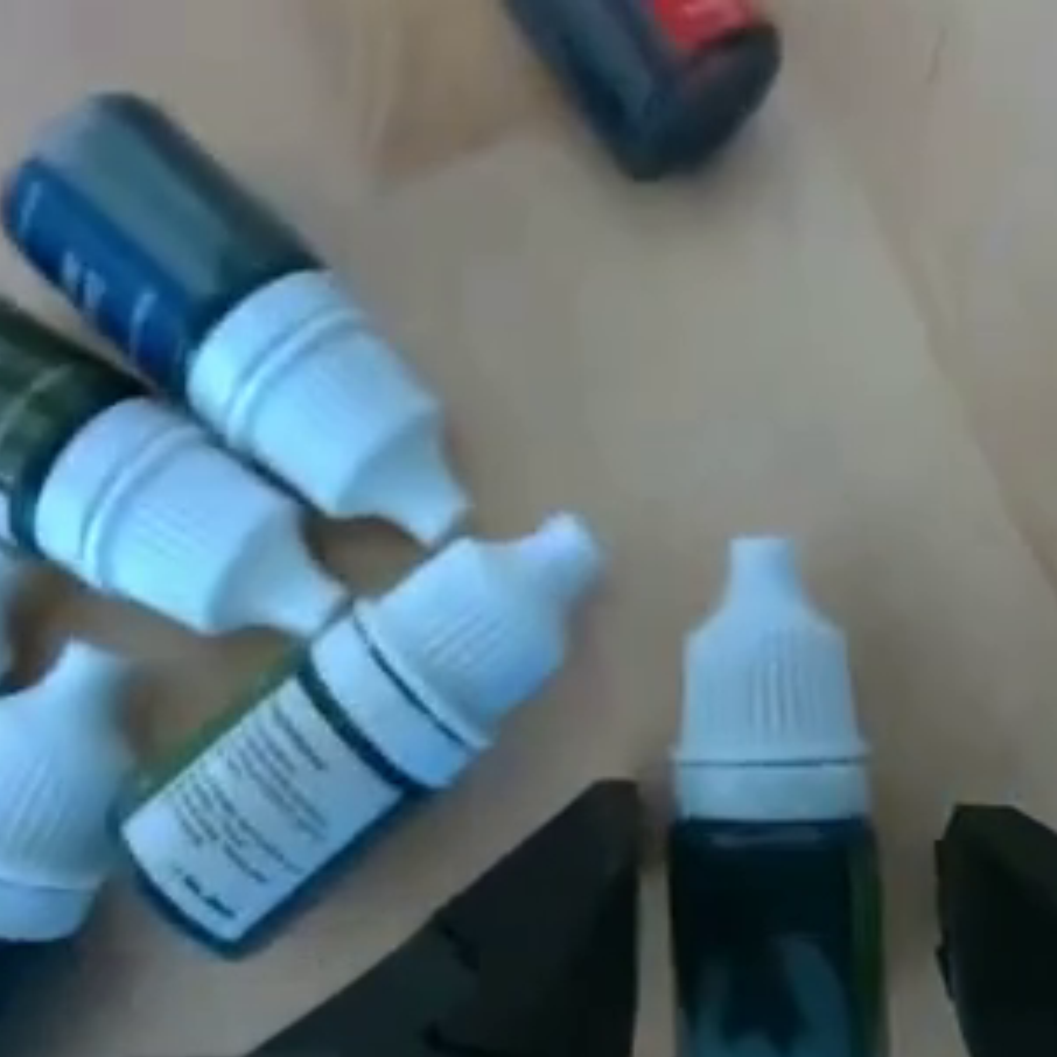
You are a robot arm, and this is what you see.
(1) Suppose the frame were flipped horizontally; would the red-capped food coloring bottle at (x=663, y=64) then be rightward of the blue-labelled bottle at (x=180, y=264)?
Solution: no
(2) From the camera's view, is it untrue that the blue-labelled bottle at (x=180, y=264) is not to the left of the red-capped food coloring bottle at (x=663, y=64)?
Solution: yes
